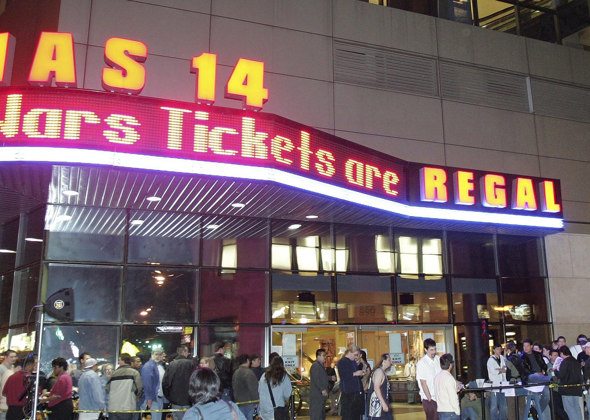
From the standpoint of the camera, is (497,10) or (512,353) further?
(497,10)

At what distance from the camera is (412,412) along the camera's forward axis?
50.8 feet

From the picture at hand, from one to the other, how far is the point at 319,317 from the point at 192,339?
338 cm

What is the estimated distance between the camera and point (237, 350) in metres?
14.4

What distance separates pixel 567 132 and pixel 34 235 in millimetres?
16493

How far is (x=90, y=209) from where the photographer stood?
540 inches

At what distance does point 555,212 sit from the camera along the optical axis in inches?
663

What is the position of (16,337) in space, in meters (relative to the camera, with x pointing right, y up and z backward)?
(-6.46, -2.98, -13.85)

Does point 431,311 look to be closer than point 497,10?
Yes

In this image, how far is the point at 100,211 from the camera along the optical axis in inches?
545

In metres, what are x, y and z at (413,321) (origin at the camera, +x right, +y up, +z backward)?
(3.33, -3.13, -16.45)

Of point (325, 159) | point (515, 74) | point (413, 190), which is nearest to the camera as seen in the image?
point (325, 159)

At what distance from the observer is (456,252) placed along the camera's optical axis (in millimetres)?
17476

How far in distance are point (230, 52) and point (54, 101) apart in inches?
237

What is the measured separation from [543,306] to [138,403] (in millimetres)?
12293

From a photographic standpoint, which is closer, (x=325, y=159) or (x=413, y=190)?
(x=325, y=159)

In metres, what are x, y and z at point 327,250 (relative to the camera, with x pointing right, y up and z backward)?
(0.87, -1.11, -16.00)

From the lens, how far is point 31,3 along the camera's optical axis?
15.9 m

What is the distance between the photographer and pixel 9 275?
580 inches

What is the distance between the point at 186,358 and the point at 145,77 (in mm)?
6723

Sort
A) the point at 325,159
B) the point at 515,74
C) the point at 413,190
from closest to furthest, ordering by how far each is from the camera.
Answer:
the point at 325,159, the point at 413,190, the point at 515,74

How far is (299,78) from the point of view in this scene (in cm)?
1647

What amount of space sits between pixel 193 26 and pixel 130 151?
6098 millimetres
